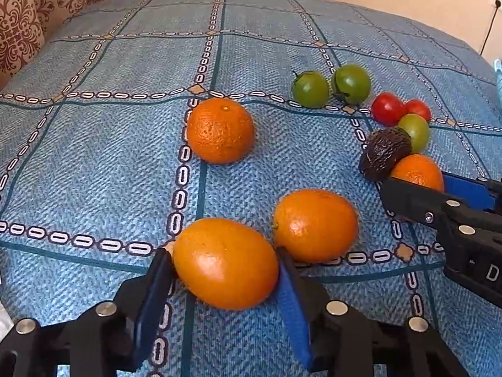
[INFO] distance camera to the dark avocado seen at <388, 146>: 14.1 cm
[INFO] the small orange seen at <220, 129> breadth: 3.8 cm
